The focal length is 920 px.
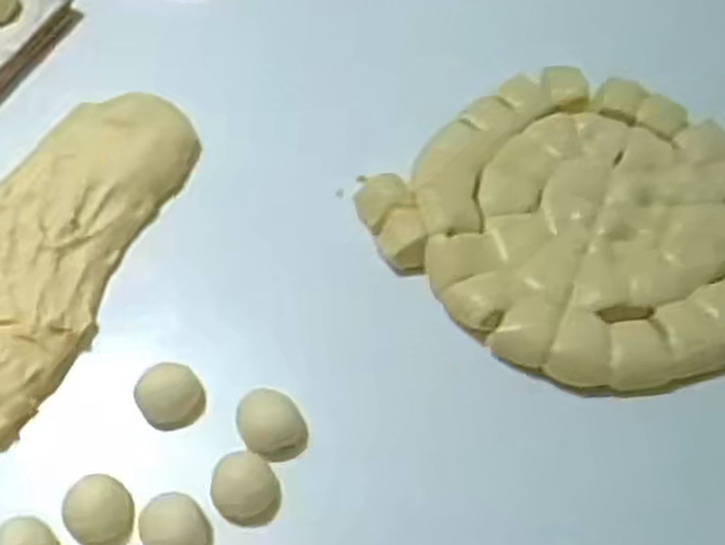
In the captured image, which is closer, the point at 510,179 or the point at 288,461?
the point at 288,461

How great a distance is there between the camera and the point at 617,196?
2.661 ft

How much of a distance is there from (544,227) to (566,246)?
2.4 centimetres

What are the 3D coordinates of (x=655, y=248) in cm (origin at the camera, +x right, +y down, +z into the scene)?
(24.0, -2.0, 77.2)

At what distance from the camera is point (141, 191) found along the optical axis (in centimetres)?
78.8

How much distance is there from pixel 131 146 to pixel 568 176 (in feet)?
1.240

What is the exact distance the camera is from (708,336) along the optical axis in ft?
2.445

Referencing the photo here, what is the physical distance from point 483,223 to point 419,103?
1.472 feet

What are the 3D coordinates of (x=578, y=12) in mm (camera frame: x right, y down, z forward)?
(245, -295, 1077)

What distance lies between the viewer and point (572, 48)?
3.563ft

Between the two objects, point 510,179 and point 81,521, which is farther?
point 510,179

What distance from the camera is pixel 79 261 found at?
0.756 m

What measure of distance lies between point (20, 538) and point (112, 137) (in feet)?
1.133

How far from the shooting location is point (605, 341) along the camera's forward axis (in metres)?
0.745

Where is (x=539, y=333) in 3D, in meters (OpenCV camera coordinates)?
(0.139, 0.048, 0.734)

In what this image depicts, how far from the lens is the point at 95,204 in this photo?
76.7 centimetres

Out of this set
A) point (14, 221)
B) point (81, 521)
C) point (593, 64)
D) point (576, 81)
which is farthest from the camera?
point (593, 64)

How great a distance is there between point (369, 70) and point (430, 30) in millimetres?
104

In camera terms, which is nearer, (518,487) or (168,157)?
(168,157)

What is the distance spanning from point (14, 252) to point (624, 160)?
0.526 m

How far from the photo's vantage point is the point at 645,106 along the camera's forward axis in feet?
2.741

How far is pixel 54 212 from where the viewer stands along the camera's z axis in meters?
0.759

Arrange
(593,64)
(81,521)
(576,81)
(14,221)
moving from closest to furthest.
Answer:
1. (81,521)
2. (14,221)
3. (576,81)
4. (593,64)
